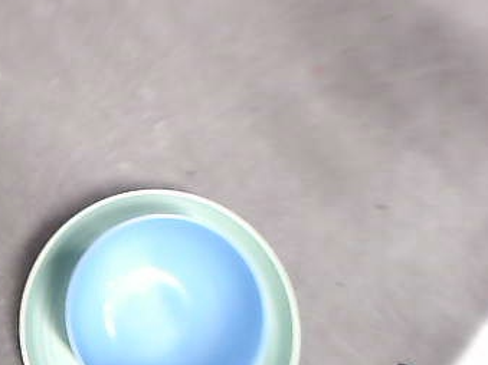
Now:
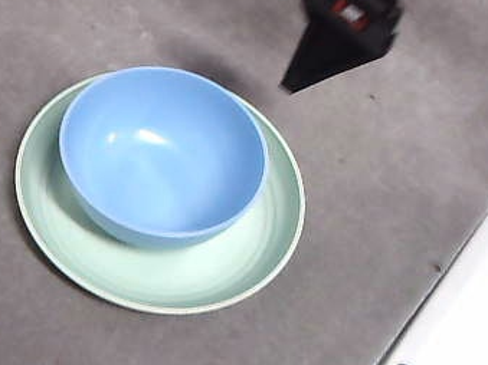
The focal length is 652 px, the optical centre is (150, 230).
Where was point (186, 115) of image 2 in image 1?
[192, 251]
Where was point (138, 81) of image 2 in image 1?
[148, 224]
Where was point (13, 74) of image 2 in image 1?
[22, 174]
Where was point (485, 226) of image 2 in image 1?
[466, 363]
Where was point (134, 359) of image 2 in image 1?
out of view
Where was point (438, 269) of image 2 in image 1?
out of view
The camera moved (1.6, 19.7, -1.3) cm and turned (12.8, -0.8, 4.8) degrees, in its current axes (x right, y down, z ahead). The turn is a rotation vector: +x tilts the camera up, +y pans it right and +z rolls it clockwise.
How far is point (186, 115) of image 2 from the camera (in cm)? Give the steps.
Match in image 1: (192, 251)
Lens distortion: small
Without the rotation = (192, 251) rotated by (-12.8, 0.8, -4.8) degrees = (211, 396)
Shift in y = 396 - 115 = 281 px
Pixels from centre = 396 - 230 = 166 px
Depth = (focal length * move down - pixels from centre * move ahead) / shift = (652 * 19.7 - 166 * (-1.3)) / 281 = (12844.4 - (-215.8)) / 281 = 13060.2 / 281 = 46.5 cm
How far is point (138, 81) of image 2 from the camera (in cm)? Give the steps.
Match in image 1: (148, 224)
Lens distortion: small
Without the rotation = (148, 224) rotated by (-12.8, 0.8, -4.8) degrees = (163, 371)
Shift in y = 371 - 81 = 290 px
Pixels from centre = 371 - 230 = 141 px
Depth = (focal length * move down - pixels from centre * move ahead) / shift = (652 * 19.7 - 141 * (-1.3)) / 290 = (12844.4 - (-183.3)) / 290 = 13027.7 / 290 = 44.9 cm
